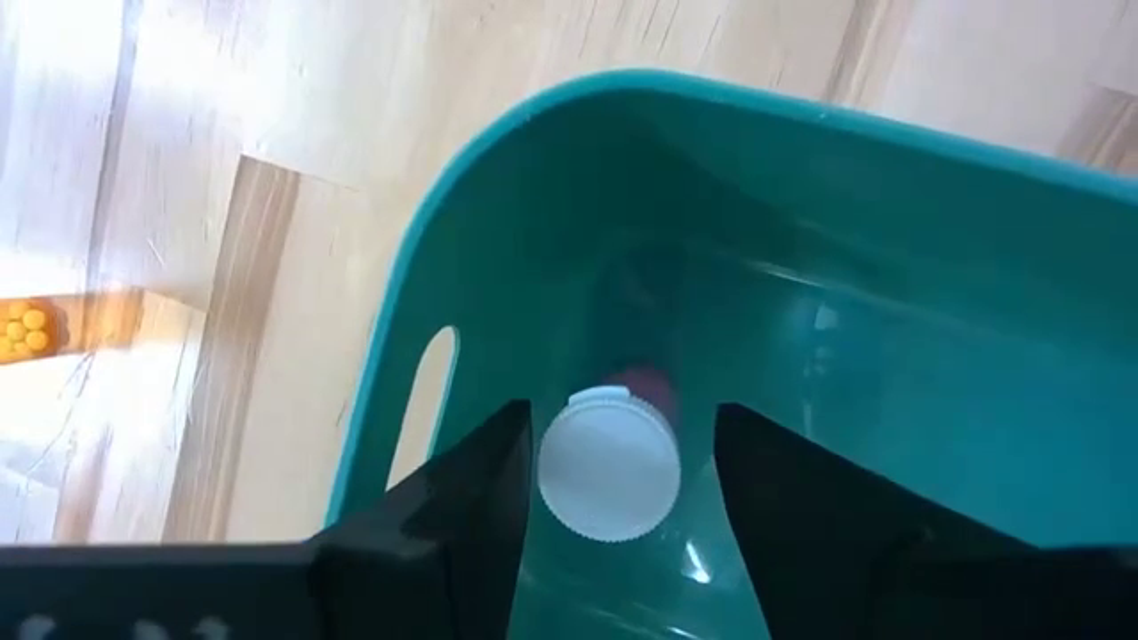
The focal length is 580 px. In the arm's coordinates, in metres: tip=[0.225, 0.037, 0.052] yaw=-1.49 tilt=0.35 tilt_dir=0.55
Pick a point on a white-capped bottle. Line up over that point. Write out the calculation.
White-capped bottle: pixel (607, 466)
Spot straight below the gripper: (627, 425)
Error right in the picture ≈ -0.004 m
Error up in the picture ≈ -0.007 m
Picture right, in the arm's axes = (cos(yaw), sin(yaw)) = (cos(-1.49), sin(-1.49)) = (0.081, -0.997)
Picture up, in the arm's axes = (-sin(yaw), cos(yaw)) = (0.997, 0.081)
Move = error right × picture right + error up × picture up = -0.004 × (0.081, -0.997) + (-0.007) × (0.997, 0.081) = (-0.007, 0.003) m
New position = tip + move = (0.225, 0.037) + (-0.007, 0.003) = (0.218, 0.040) m
Length of the move = √((-0.007)² + 0.003²) = 0.008 m
Lined up before moving (within 0.02 m)? 0.008 < 0.02, so yes
